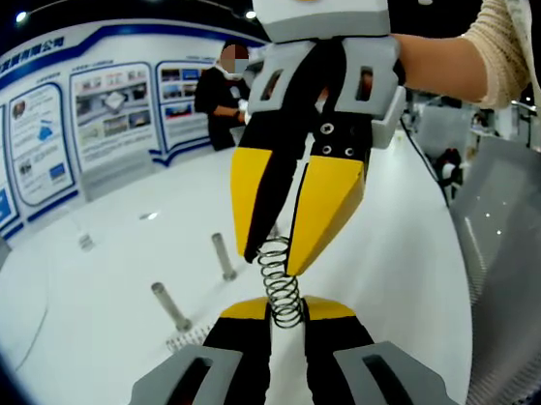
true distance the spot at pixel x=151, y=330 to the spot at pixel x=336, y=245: 24.4 cm
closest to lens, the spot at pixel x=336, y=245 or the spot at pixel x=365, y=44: the spot at pixel x=365, y=44
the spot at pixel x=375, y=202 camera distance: 35.2 cm
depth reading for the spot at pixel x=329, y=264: 22.5 cm
